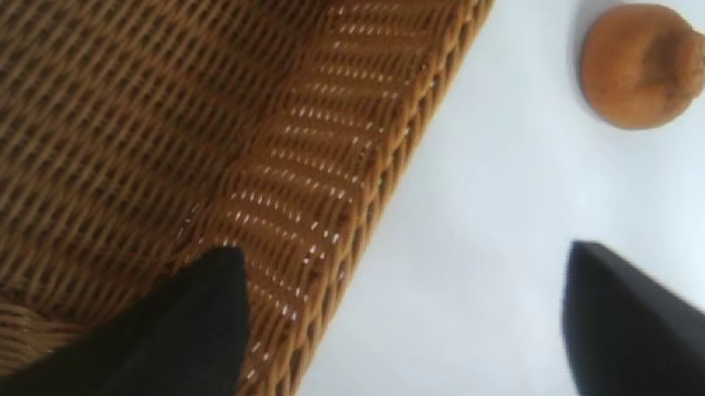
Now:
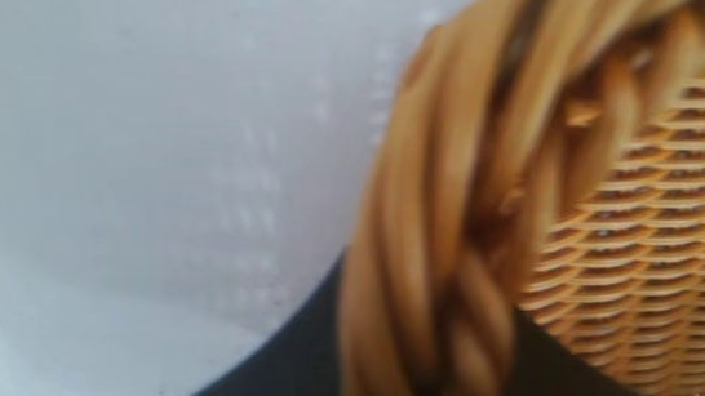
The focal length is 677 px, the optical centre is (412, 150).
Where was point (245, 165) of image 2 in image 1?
out of view
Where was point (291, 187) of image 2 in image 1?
out of view
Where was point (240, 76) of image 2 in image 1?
out of view
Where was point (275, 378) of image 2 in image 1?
on the gripper
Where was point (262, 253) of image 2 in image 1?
out of view
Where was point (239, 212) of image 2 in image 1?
out of view
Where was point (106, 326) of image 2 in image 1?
out of view
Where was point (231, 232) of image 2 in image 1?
out of view
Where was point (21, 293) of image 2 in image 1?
out of view
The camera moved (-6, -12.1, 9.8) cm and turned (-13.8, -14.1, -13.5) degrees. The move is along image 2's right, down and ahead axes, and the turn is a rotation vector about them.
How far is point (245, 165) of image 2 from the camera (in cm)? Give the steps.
In image 1: out of view, so can't triangulate
Estimated depth ≈ 18.1 cm
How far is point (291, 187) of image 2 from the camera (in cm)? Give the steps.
In image 1: out of view, so can't triangulate
Estimated depth ≈ 18.6 cm
